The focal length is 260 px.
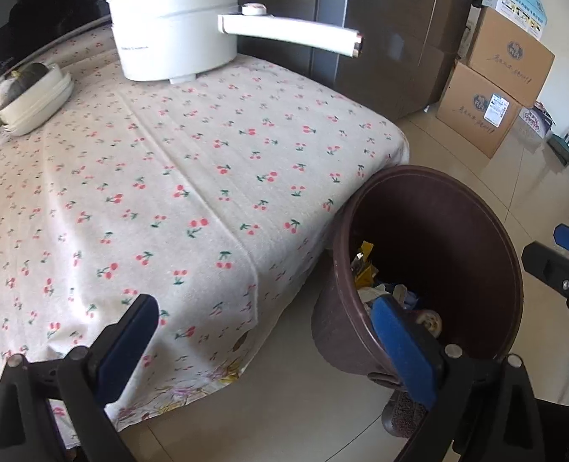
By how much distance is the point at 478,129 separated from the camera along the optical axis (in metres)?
0.803

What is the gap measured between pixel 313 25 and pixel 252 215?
0.892ft

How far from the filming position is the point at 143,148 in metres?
0.240

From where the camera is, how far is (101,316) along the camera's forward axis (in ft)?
0.448

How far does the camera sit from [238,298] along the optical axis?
0.187 meters

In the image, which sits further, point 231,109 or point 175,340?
point 231,109

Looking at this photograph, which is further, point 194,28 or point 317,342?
point 317,342

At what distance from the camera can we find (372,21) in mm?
366

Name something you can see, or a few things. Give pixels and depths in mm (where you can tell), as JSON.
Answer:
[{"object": "white electric pot", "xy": [175, 44], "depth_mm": 279}, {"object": "cherry-print tablecloth", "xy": [175, 196], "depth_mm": 203}, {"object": "white dish", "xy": [38, 95]}]

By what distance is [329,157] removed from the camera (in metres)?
0.243

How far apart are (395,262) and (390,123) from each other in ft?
0.801

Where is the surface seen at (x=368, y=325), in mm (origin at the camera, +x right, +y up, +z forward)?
(67, -74, 188)

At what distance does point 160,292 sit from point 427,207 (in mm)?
341

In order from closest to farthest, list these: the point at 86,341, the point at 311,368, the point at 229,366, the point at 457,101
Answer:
the point at 86,341
the point at 229,366
the point at 311,368
the point at 457,101

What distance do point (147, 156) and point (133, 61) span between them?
0.217m

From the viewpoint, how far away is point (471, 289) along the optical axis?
307 mm

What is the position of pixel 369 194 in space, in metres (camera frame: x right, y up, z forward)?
(0.095, 0.040, 0.276)

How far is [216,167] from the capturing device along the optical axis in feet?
0.737
